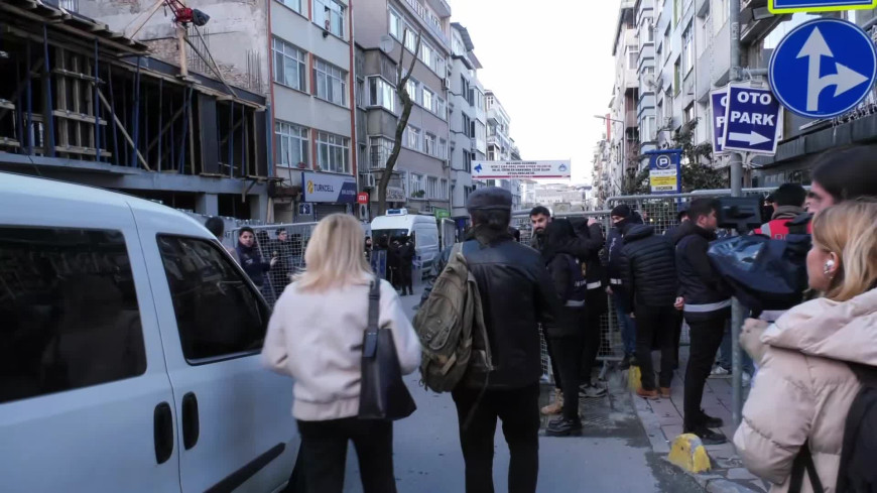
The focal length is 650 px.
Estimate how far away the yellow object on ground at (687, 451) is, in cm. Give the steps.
Edges: (667, 459), (710, 459)
Actual size ≈ 30.2 cm
Size in the image = 710 - 667 = 43 px
Distance = focal length × actual size / size in the image = 650 × 30.2 / 43 = 456.5 cm
